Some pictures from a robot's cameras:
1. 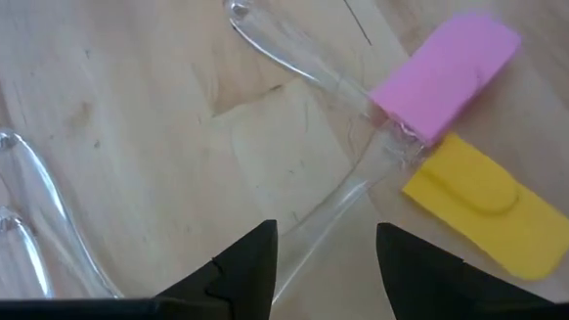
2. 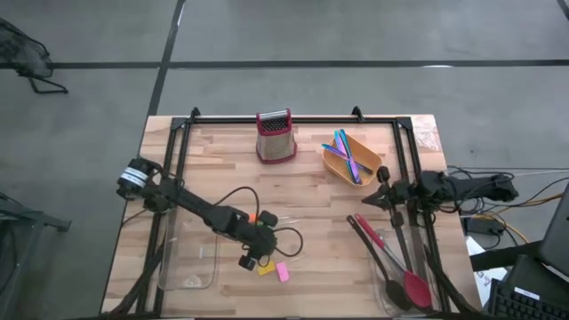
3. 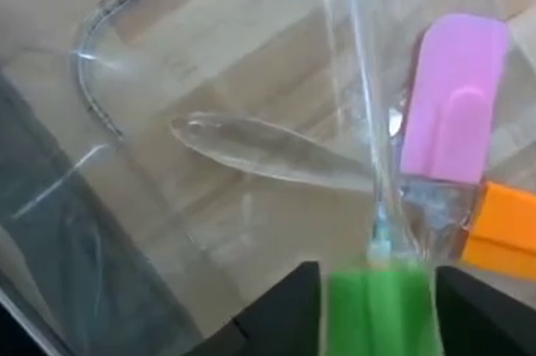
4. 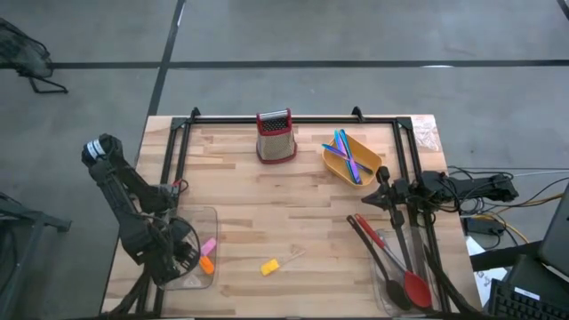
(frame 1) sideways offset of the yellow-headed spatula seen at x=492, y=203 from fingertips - 6 centimeters to the right
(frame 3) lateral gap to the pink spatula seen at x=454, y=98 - 3 centimeters to the right
